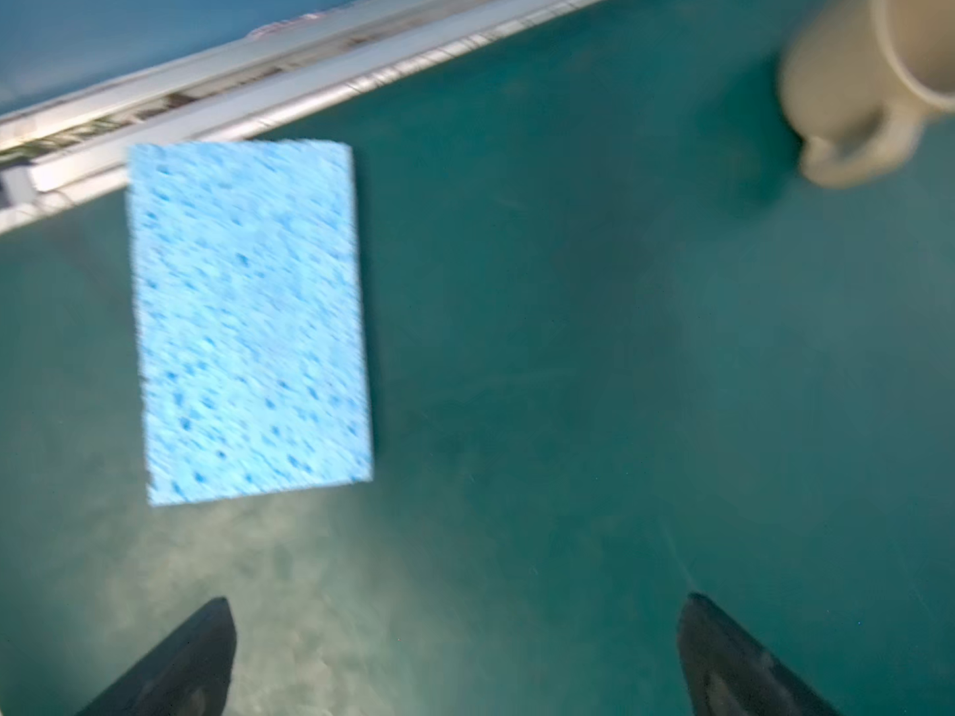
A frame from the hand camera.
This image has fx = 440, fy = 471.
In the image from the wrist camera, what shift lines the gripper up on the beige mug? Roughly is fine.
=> right: 155 millimeters, up: 110 millimeters
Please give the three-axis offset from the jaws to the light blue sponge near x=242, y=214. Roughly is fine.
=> left: 75 millimeters, up: 59 millimeters, forward: 104 millimeters
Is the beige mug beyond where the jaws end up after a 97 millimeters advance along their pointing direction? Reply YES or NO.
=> YES
